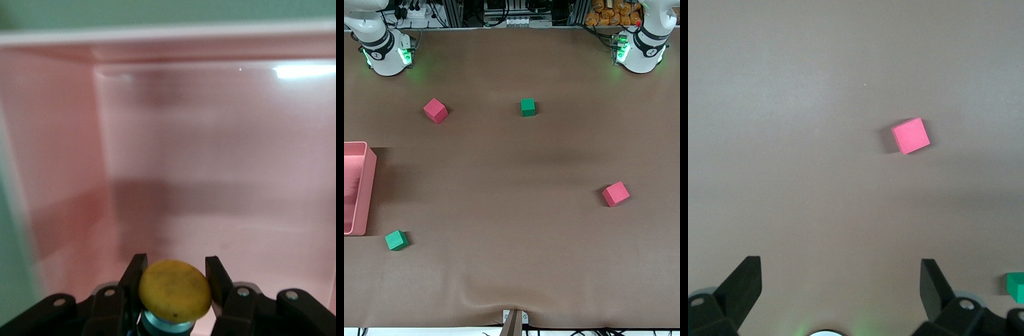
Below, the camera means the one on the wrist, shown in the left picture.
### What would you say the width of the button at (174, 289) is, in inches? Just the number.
1.4

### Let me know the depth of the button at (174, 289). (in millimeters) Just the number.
130

